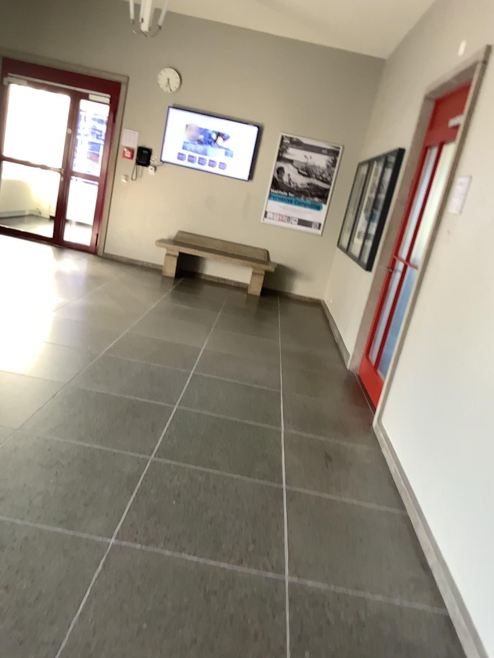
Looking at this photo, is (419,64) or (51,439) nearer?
(51,439)

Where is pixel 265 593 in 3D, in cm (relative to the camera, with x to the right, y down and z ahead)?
(6, 98, 201)

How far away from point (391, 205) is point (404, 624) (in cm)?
370

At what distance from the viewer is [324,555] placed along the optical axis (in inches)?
90.7

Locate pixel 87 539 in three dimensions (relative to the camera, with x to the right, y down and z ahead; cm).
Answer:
(-61, 81, 208)

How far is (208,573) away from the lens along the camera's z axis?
2047 millimetres

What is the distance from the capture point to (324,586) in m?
2.12

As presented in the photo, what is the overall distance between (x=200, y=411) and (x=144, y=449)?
2.25 feet

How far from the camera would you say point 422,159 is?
425 cm

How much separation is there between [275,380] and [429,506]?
1.93 metres

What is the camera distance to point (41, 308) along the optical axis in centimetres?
482

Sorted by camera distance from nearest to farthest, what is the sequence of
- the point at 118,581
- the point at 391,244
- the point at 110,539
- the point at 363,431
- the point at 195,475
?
1. the point at 118,581
2. the point at 110,539
3. the point at 195,475
4. the point at 363,431
5. the point at 391,244

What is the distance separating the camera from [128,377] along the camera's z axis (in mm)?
3738

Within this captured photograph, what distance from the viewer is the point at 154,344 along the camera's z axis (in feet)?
14.9

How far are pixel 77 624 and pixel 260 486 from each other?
1.19 metres

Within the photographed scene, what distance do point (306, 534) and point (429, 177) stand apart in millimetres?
2789

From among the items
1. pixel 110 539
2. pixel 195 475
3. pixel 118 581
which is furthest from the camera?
pixel 195 475

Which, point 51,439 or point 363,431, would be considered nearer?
point 51,439

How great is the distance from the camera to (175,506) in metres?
2.41

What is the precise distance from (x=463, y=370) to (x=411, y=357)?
2.60 ft

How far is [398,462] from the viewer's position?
10.3ft

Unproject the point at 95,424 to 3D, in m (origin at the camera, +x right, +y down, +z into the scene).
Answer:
(-0.84, 0.53, 2.98)
